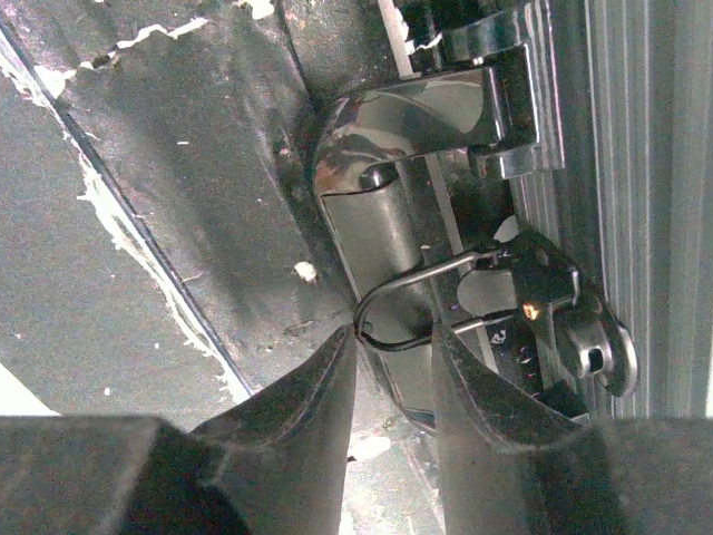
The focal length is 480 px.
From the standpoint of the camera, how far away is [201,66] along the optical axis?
0.129m

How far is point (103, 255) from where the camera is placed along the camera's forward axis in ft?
0.474

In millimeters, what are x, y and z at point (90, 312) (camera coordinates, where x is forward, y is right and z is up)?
(152, -79, -14)

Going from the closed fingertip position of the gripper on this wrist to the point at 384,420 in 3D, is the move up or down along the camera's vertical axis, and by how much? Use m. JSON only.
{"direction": "down", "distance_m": 0.043}

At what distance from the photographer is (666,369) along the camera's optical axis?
0.308ft

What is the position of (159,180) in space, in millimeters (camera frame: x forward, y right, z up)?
(139, -54, 24)

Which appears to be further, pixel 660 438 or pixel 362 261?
pixel 362 261

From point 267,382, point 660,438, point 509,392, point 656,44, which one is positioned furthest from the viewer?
point 267,382

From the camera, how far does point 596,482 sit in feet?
0.135

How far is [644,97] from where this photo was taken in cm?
7.3

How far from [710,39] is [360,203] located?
8.8cm

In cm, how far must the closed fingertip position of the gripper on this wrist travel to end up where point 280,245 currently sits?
4.5

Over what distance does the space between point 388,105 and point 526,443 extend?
3.20 inches

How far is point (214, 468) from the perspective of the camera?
48 mm

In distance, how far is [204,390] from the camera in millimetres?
172

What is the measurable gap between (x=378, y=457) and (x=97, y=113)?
0.164 meters

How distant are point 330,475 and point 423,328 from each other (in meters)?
0.054

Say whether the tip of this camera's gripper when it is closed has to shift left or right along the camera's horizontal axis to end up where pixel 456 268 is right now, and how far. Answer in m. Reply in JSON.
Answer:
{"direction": "right", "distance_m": 0.019}

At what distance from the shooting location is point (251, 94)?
0.134m

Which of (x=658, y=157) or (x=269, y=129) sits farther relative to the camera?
(x=269, y=129)

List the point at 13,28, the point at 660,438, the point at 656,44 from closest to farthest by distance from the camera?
the point at 660,438, the point at 656,44, the point at 13,28

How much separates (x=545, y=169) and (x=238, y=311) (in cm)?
10.5

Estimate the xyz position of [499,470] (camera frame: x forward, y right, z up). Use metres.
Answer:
(0.067, 0.021, -0.029)

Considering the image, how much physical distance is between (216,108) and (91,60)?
1.19 inches

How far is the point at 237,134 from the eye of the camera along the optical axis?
138 millimetres

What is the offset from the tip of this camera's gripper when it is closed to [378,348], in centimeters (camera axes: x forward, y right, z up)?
(0.9, -0.4, -0.6)
